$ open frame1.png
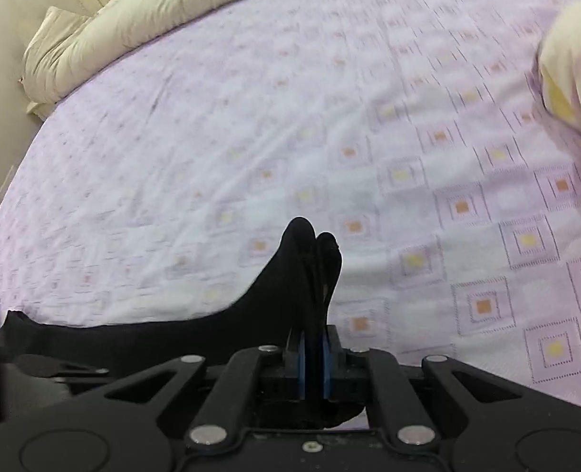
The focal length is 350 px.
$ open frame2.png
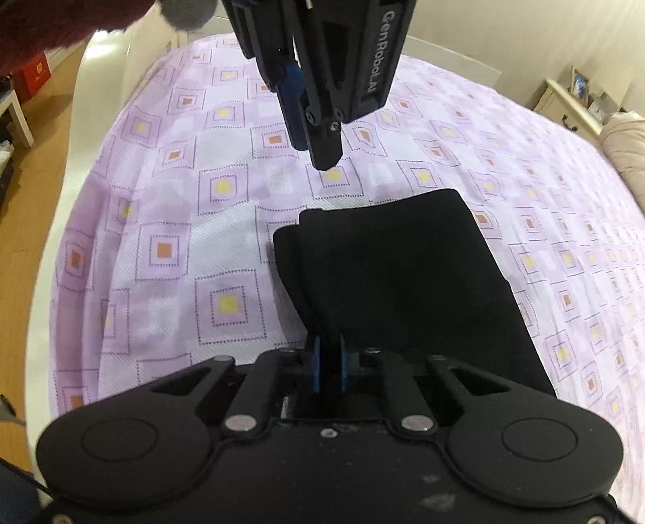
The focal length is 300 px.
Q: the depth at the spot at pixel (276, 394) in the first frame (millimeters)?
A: Around 93 mm.
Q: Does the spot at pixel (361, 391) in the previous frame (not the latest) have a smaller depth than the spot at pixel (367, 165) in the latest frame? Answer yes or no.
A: Yes.
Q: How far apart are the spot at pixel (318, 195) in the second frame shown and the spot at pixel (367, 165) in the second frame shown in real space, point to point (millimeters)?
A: Around 55 mm.
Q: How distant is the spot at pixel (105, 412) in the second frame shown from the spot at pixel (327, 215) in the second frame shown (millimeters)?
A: Around 149 mm.
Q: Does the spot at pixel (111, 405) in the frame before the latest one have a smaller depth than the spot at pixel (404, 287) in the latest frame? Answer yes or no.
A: Yes.
